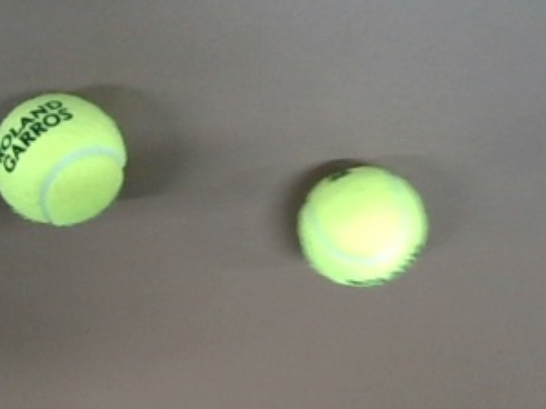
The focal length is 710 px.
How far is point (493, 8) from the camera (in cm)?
37.5
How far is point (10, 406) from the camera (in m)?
0.475
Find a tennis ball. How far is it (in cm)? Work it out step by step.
Pixel: (59, 148)
Edge pixels: (58, 94), (58, 225)
Apparent span = 225 - 94 = 131 px
Actual span ≈ 6.6 cm
Depth = focal length * actual span / apparent span = 710 * 6.6 / 131 = 35.8 cm
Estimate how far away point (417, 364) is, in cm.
47.2
